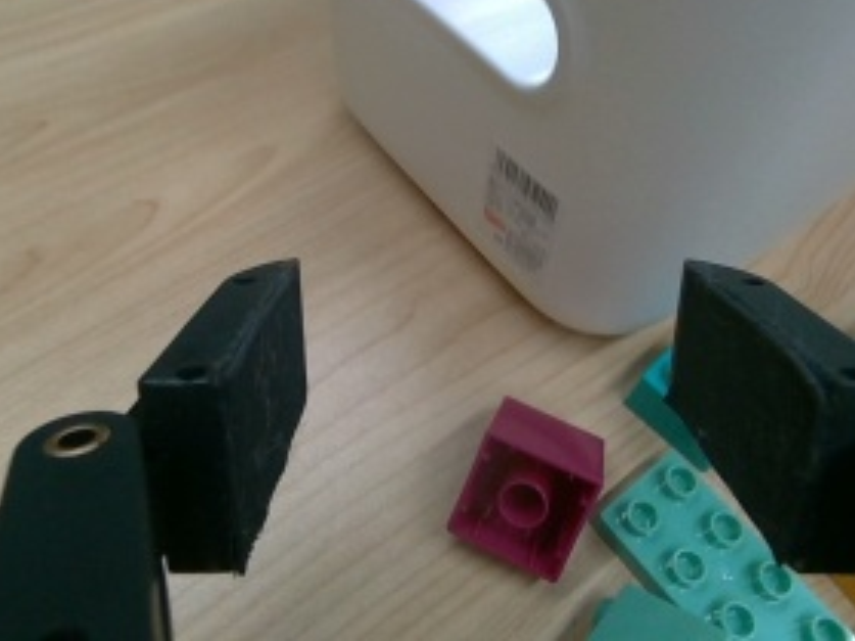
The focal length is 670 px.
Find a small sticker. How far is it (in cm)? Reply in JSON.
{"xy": [522, 203], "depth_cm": 18.7}
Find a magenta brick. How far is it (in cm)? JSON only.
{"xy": [531, 489], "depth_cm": 17.6}
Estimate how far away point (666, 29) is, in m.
0.122
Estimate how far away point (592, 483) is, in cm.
16.6
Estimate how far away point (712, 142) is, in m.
0.139
